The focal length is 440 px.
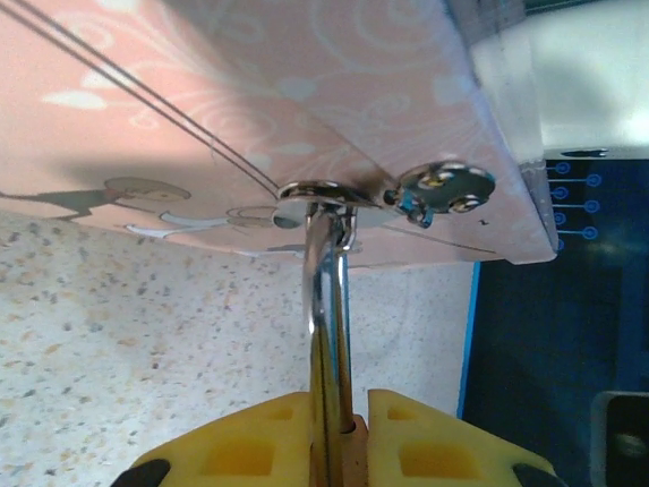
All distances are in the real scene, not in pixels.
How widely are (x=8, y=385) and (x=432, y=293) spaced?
0.356m

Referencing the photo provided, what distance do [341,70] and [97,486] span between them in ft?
0.493

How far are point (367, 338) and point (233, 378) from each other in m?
0.131

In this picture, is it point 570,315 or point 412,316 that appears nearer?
point 412,316

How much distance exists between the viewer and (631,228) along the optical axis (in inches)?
21.89

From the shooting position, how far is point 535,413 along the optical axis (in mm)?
560

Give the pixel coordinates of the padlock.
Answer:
(326, 322)

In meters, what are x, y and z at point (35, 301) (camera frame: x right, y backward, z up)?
(-0.077, -0.118, -0.016)

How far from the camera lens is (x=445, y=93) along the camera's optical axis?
4.2 centimetres

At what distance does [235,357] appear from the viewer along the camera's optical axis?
7.33 inches

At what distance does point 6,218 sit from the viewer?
0.365 ft

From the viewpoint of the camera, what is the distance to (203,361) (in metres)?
0.170

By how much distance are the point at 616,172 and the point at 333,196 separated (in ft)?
2.136

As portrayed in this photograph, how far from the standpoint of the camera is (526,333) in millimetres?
588

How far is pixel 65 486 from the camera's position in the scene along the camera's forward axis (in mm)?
126

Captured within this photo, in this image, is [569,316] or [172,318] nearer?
[172,318]

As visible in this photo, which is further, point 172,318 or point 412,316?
point 412,316

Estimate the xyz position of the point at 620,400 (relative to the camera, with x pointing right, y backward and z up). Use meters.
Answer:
(0.127, -0.183, -0.067)
